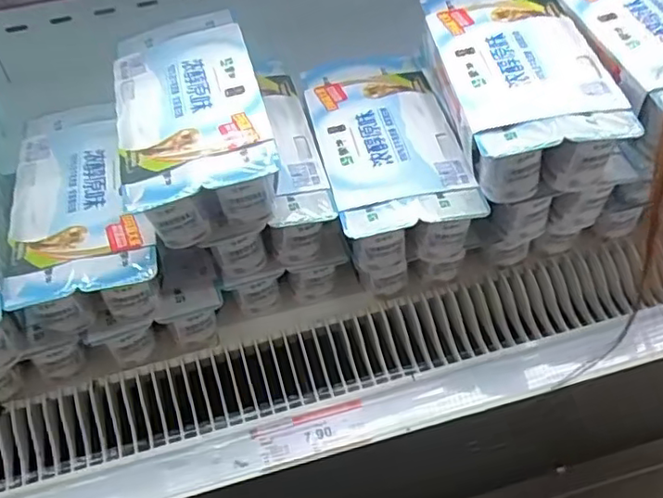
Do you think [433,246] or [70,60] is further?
[70,60]

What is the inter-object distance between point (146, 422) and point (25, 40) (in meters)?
0.579

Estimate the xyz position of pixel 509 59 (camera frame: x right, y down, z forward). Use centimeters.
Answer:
(15.6, -16.6, 55.5)

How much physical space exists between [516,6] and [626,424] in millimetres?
521

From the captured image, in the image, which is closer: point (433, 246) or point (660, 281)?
point (433, 246)

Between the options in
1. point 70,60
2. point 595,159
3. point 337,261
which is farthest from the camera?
point 70,60

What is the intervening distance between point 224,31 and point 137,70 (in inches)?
3.58

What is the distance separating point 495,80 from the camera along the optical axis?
1.788ft

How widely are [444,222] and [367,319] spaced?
5.30 inches

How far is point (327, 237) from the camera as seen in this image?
1.795ft

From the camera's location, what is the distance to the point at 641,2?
60.1 centimetres

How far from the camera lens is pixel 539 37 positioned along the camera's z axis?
22.60 inches

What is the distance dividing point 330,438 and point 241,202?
0.724 ft

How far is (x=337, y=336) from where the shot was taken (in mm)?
602

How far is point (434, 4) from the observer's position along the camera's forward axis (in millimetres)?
625

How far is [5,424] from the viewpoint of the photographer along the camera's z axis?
0.539m

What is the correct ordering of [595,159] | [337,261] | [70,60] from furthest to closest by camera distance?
[70,60]
[337,261]
[595,159]

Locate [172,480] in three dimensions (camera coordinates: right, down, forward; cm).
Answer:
(-13.5, 19.7, 50.8)

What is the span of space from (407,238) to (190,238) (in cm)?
18.4

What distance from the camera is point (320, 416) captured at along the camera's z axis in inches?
21.70

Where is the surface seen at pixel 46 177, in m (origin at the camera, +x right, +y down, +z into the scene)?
(-0.266, -0.067, 0.568)

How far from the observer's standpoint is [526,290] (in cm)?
63.1
